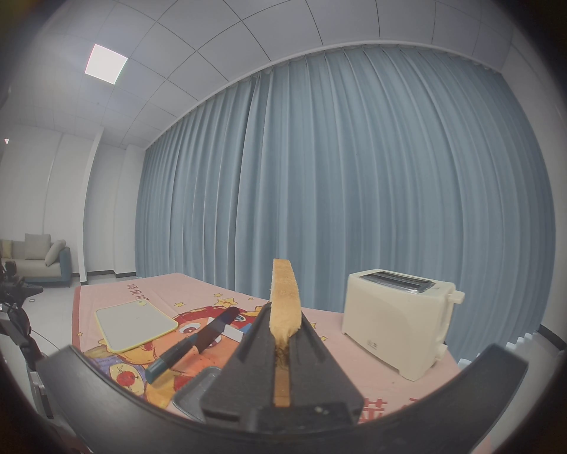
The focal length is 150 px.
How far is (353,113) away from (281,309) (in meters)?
1.305

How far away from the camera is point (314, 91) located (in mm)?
1027

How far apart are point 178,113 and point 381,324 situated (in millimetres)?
3238

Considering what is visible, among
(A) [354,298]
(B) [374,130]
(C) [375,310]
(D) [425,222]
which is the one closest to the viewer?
(C) [375,310]

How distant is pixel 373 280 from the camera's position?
0.278 meters

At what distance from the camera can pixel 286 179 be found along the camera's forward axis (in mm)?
1052

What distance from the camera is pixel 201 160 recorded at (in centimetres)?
151.2

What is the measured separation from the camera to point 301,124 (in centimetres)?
105.2

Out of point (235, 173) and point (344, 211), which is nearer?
point (344, 211)

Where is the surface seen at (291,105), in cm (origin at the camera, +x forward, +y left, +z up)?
(109.1, -6.7, 102.5)

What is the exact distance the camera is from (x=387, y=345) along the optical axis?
0.202 meters

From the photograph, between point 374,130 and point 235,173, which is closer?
point 374,130

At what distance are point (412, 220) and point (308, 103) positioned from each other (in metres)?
1.142

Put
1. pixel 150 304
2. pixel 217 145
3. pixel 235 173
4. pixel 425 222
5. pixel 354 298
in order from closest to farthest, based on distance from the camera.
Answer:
pixel 354 298, pixel 150 304, pixel 425 222, pixel 235 173, pixel 217 145

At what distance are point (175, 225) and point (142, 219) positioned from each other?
4.685ft

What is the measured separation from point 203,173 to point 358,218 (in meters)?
1.546

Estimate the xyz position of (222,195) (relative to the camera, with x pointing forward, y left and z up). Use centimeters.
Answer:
(131.3, 54.9, 28.3)

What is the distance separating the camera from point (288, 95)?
109.4 cm

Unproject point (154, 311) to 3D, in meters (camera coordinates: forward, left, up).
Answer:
(0.345, 0.395, -0.261)

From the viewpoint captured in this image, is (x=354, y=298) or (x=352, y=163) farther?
(x=352, y=163)

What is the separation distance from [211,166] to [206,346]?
1573 mm

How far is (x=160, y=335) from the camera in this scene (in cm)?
25.3

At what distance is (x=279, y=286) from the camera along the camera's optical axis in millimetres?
85
